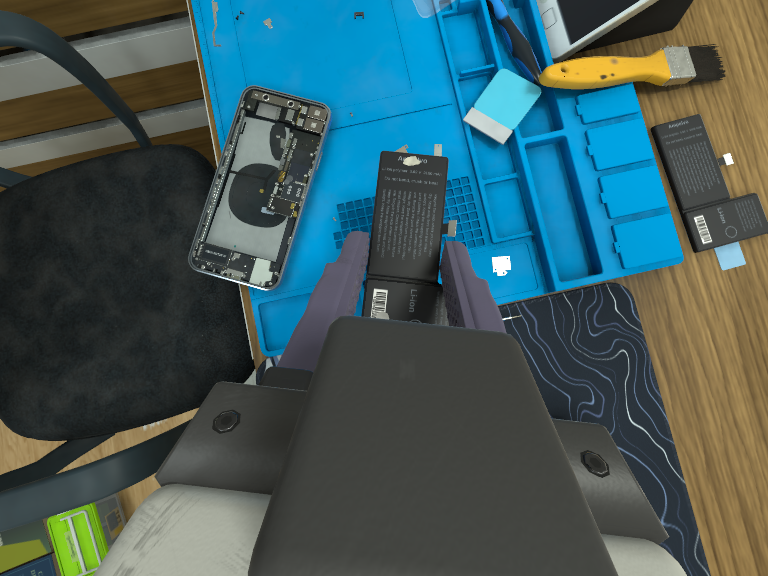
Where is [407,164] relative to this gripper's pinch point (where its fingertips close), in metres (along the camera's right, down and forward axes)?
(0.002, -0.050, 0.008)

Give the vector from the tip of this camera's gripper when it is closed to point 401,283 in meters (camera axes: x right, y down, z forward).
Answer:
(-0.002, 0.018, 0.000)

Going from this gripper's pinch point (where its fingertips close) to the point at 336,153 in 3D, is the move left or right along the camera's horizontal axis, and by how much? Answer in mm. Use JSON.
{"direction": "left", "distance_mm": 50}

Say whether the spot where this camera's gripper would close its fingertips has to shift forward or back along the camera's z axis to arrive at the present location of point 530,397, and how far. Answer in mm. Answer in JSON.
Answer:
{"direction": "back", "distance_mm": 127}

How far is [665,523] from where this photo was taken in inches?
9.02

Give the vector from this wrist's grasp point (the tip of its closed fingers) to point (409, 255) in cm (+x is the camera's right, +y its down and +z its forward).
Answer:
(0.3, 0.2, 0.2)

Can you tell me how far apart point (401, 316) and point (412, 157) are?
9.0 centimetres

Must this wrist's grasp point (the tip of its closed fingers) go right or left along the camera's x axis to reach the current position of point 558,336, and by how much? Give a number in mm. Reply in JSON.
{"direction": "right", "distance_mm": 124}

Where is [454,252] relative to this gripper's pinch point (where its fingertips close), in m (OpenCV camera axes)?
(0.023, 0.003, -0.017)

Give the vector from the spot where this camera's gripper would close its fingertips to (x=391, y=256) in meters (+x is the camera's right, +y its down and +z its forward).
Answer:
(-0.007, 0.003, 0.002)

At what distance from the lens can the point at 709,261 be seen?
24.6cm

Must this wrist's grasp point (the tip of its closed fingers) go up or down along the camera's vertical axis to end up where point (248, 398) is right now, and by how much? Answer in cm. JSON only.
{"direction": "down", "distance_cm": 4.2}

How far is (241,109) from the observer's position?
25.0 cm

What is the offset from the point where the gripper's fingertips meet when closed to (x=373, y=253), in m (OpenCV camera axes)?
(-0.017, 0.001, 0.002)

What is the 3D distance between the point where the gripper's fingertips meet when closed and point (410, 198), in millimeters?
31

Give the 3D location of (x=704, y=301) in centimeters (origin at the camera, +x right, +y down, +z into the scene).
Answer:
(25.2, 1.1, 24.3)

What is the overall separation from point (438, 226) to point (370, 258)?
0.137 ft

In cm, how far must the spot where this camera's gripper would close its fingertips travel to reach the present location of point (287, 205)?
12.4

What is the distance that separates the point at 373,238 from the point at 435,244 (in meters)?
0.034

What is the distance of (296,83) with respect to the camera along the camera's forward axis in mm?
257
